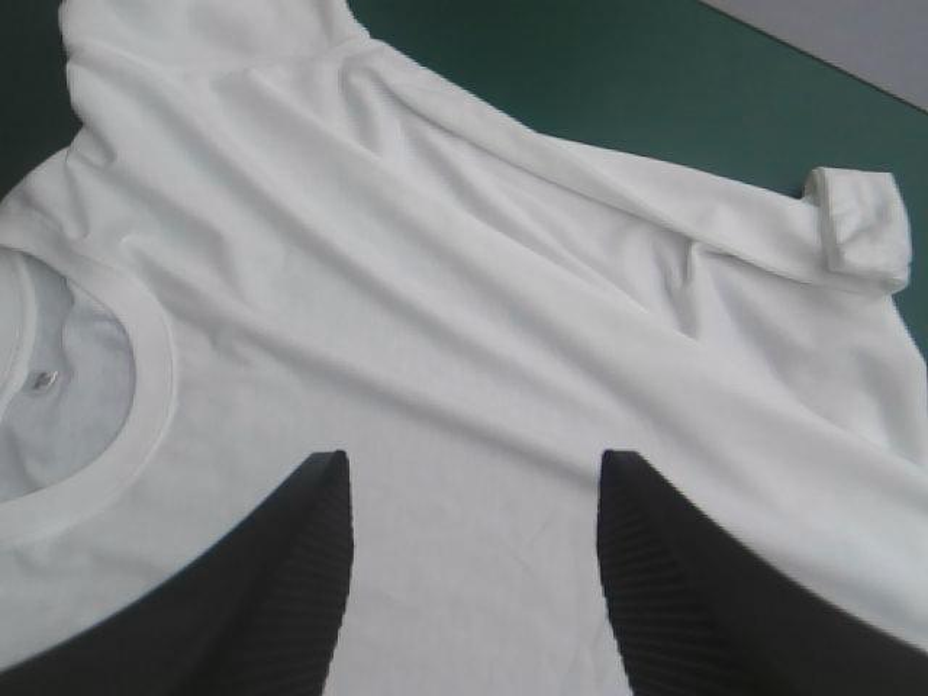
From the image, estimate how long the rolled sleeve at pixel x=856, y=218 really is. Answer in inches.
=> 2.9 in.
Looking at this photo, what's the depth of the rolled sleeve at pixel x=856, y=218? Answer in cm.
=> 42.9 cm.
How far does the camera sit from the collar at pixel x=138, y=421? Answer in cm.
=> 39.1 cm.
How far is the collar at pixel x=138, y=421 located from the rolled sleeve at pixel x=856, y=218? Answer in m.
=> 0.427 m.
